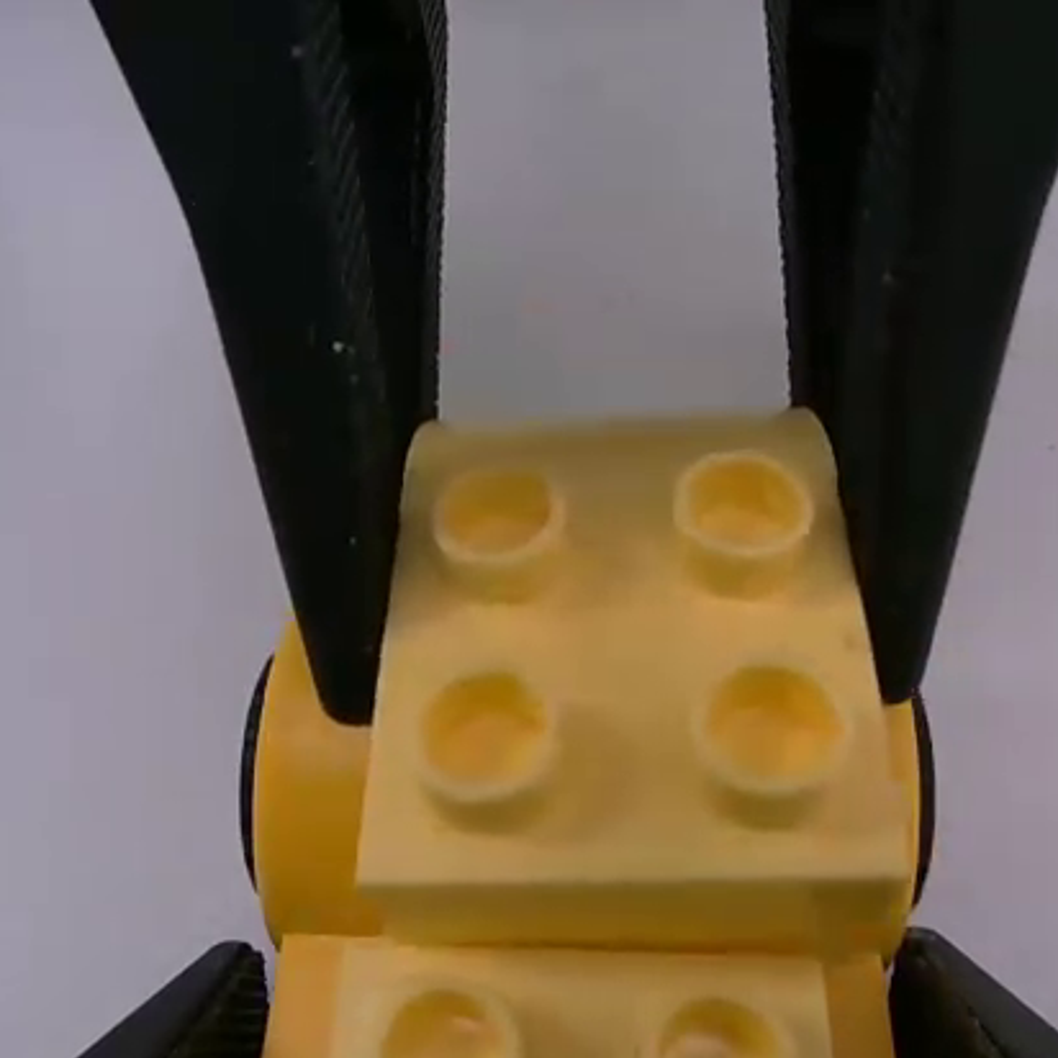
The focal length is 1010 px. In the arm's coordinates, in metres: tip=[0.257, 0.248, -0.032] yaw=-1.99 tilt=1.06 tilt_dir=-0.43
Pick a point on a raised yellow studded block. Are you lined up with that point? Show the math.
Raised yellow studded block: pixel (625, 617)
Where the gripper would land if lowered vertically: (573, 997)
Gap right in the picture: about 0.004 m
Gap up in the picture: about 0.014 m
Picture right, in the arm's axes = (cos(yaw), sin(yaw)) = (cos(-1.99), sin(-1.99)) = (-0.407, -0.913)
Picture up, in the arm's axes = (-sin(yaw), cos(yaw)) = (0.913, -0.407)
Move = gap right * picture right + gap up * picture up = 0.004 * (-0.407, -0.913) + 0.014 * (0.913, -0.407) = (0.011, -0.009) m
Target = tip + move = (0.257, 0.248) + (0.011, -0.009) = (0.268, 0.239) m
Length of the move = sqrt(0.011^2 + (-0.009)^2) = 0.014 m
Lined up (within 0.02 m)? 0.014 < 0.02, so yes
